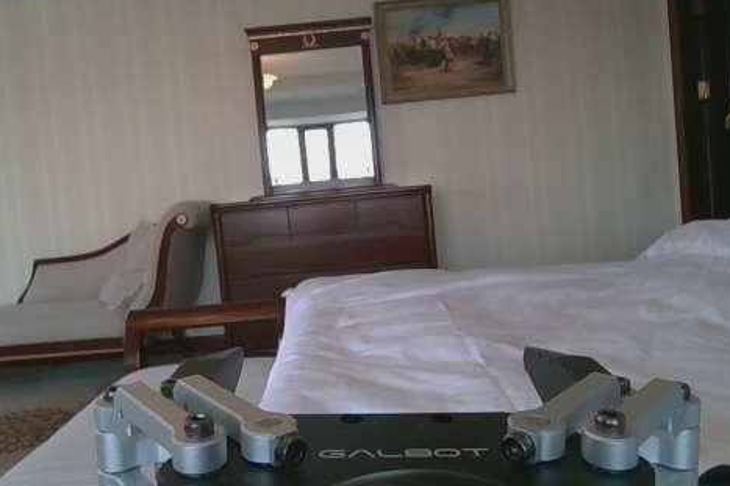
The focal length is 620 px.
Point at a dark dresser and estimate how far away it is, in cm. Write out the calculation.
Pixel: (280, 241)
Endpoints: (217, 253), (433, 228)
Size in the image = sqrt((433 - 217)^2 + (253 - 228)^2) = 217 px
Physical size ≈ 112.6 cm
Distance = focal length * physical size / size in the image = 620 * 112.6 / 217 = 321.7 cm
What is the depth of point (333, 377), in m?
0.845
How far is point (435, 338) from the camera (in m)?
0.957
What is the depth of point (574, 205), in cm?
368.1
